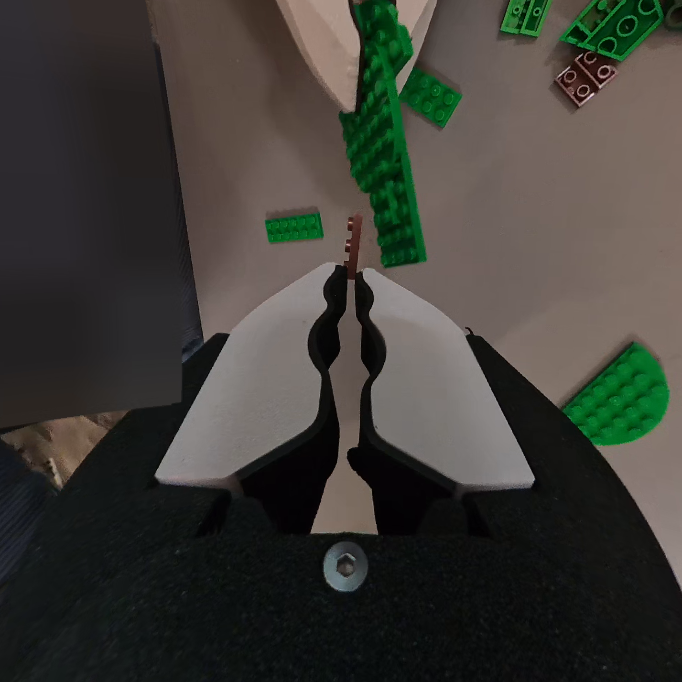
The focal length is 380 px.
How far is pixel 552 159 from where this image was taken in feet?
0.535

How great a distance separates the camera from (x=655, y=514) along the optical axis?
20.2cm

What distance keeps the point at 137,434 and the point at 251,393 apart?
2.1cm

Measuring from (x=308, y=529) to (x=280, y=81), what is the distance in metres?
0.368

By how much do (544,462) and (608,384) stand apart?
151mm

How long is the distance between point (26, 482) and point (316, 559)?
0.347 meters

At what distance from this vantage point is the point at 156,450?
0.232 feet

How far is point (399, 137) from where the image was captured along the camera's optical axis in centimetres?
12.3

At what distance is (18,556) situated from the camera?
281 mm

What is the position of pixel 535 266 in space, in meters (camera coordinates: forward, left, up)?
(0.185, -0.097, 0.038)

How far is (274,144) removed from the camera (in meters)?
0.242

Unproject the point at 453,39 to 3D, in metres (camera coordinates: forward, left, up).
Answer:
(0.164, -0.053, 0.141)

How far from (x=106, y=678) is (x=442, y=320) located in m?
0.084

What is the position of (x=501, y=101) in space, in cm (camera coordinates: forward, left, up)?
(16.4, -7.4, 11.1)

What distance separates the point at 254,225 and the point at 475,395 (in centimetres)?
24.1

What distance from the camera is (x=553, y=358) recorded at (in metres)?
0.199

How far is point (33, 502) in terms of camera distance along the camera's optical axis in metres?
0.299

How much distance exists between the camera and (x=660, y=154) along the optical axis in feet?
0.469
